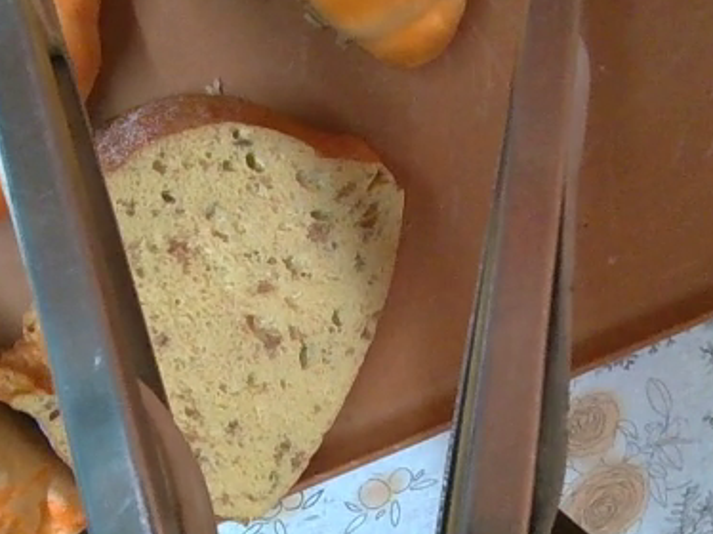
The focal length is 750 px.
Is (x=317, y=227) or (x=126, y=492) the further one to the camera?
(x=317, y=227)

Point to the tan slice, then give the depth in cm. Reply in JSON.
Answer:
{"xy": [269, 311], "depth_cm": 18.4}

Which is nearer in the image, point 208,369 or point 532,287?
point 532,287

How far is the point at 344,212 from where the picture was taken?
0.181 m

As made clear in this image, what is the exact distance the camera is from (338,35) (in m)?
0.189

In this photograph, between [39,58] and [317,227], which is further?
[317,227]

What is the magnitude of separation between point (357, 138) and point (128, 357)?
128mm

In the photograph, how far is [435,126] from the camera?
8.12 inches

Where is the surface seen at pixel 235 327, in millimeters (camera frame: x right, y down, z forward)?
(-30, 15, 183)

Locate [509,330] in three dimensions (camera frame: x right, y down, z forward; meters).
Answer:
(0.017, 0.007, 0.084)

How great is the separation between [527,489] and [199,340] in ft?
0.385

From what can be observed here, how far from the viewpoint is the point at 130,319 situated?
7.7 cm

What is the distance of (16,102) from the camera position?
80 millimetres

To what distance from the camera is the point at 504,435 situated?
0.080 metres

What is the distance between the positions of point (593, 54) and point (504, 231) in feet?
0.491

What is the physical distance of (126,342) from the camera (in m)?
0.075

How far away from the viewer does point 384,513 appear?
255 millimetres

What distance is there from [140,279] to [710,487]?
253mm
